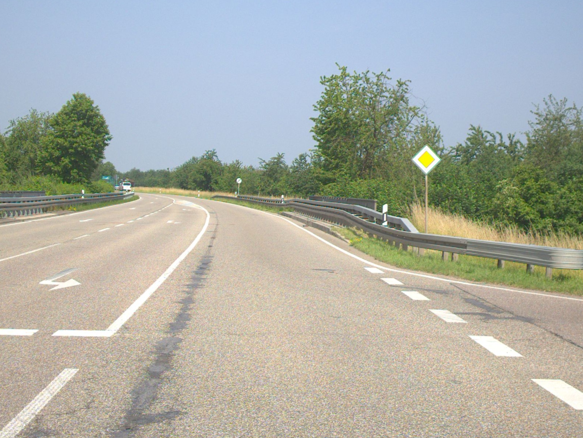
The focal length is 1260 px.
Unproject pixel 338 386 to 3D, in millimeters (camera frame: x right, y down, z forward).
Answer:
(347, 1227, 9372)

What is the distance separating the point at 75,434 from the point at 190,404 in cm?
128

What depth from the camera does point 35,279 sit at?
58.5 feet

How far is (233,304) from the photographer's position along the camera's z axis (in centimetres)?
1507

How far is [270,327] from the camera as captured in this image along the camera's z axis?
42.0 ft

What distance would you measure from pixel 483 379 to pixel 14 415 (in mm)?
3760

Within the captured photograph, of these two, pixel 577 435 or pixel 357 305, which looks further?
pixel 357 305

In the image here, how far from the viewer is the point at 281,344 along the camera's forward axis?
11.5 metres

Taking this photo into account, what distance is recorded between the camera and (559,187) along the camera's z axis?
6879 cm

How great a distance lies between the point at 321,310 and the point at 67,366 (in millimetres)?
5227

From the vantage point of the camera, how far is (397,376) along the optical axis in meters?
9.78

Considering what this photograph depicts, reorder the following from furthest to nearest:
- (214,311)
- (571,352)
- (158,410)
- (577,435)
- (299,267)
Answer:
(299,267)
(214,311)
(571,352)
(158,410)
(577,435)

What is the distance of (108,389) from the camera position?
902 centimetres

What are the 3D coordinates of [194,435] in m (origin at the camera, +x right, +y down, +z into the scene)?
(-0.57, 1.27, 7.47)

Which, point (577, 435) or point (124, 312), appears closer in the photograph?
point (577, 435)

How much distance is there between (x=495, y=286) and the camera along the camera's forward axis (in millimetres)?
18800

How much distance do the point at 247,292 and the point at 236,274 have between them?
296 cm

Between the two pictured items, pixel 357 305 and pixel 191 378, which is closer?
pixel 191 378

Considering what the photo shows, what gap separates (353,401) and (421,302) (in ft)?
24.1

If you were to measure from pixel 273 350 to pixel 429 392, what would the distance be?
2.31 metres

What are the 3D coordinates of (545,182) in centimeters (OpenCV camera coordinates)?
(1383, -194, 6899)

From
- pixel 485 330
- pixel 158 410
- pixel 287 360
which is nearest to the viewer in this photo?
pixel 158 410

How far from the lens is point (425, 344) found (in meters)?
11.8
